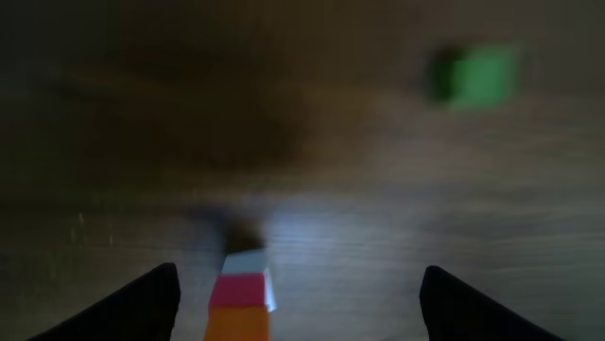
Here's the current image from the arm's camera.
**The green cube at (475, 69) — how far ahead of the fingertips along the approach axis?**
9.9 centimetres

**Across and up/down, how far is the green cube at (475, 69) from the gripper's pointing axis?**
8.6 centimetres to the right / 5.2 centimetres up

